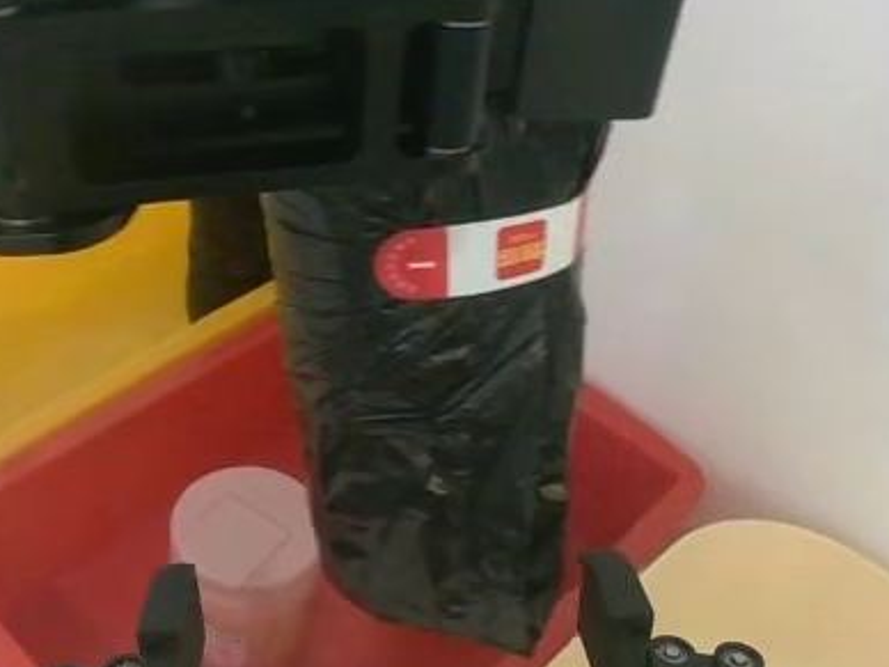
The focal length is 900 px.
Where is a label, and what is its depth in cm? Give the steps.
Pixel: (475, 257)
Endpoints: (379, 275), (584, 234)
Size in pixels = √((584 − 379)² + (275 − 234)²) = 209 px
True size ≈ 3.2 cm
Depth = focal length × true size / size in pixels = 900 × 3.2 / 209 = 13.8 cm
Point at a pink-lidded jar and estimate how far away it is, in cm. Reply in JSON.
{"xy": [241, 521], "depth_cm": 28.9}
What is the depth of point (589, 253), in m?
0.353
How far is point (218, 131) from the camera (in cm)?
9.8
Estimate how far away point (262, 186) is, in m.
0.102
